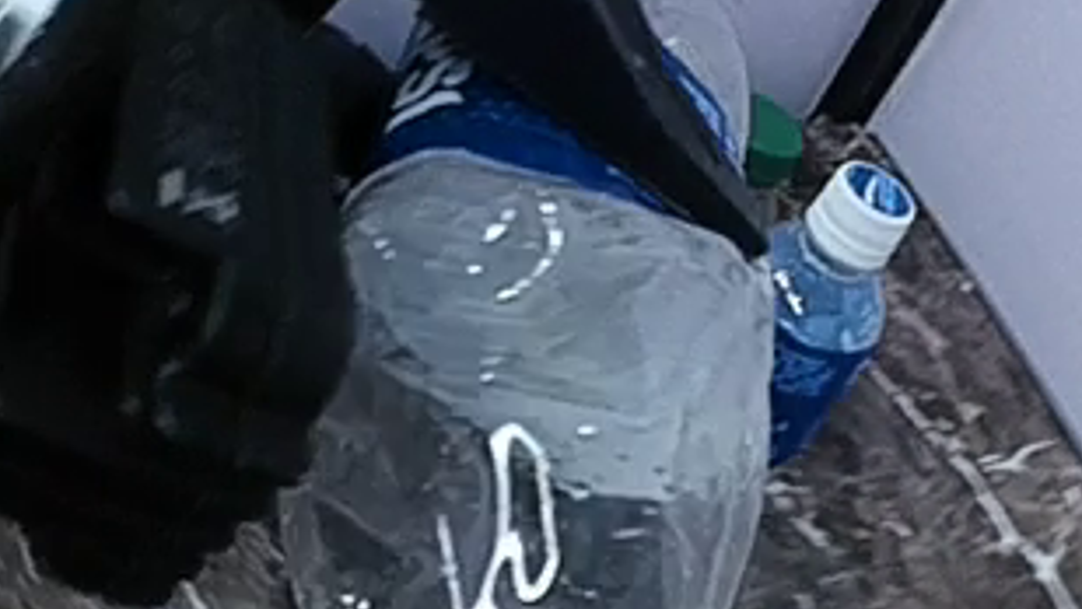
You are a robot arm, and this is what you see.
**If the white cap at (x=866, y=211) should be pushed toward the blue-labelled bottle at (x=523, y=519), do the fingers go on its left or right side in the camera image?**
Right

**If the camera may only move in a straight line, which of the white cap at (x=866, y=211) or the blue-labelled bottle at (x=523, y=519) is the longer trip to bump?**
The white cap

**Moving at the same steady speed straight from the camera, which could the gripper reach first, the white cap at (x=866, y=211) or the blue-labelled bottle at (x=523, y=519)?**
The blue-labelled bottle

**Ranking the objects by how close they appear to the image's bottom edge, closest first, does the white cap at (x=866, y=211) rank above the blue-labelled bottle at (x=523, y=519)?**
No

